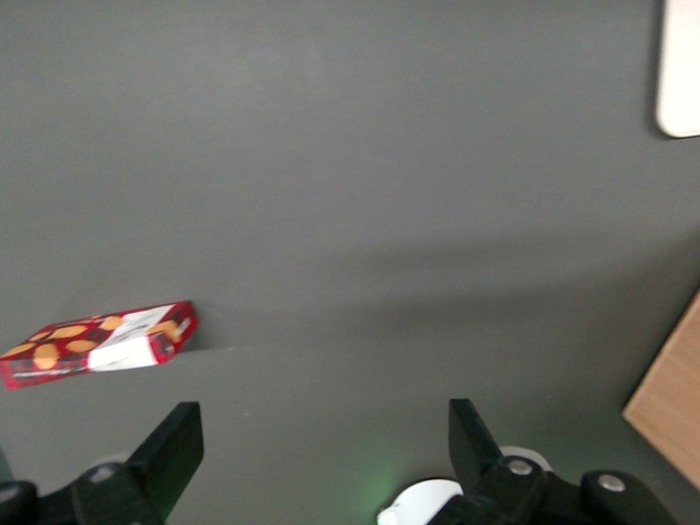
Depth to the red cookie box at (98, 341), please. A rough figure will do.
52cm
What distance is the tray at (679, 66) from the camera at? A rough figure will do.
52cm
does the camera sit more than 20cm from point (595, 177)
Yes
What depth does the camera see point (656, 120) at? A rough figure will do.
54cm
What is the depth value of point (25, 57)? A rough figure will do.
51cm
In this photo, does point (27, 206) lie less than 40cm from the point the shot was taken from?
No
